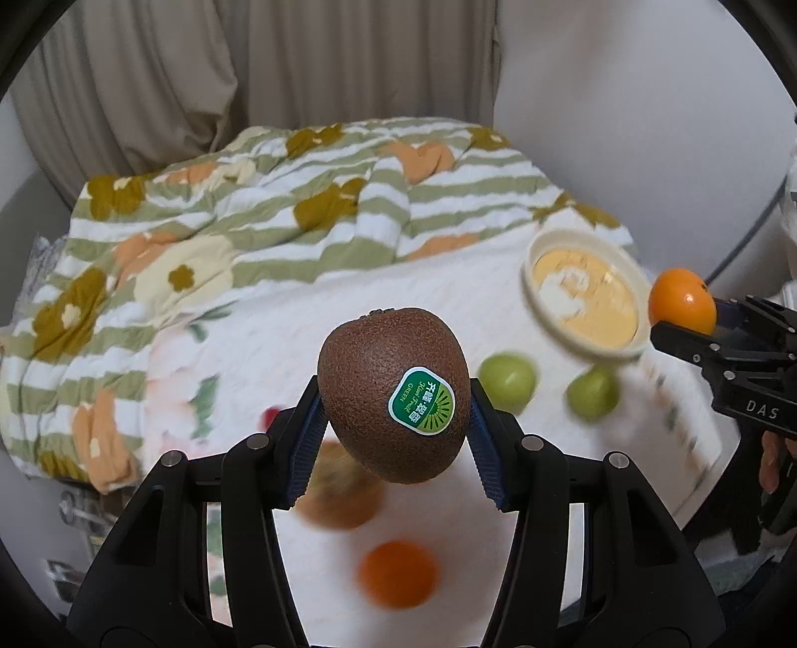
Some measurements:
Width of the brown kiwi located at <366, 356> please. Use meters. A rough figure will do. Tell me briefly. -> 0.05 meters or so.
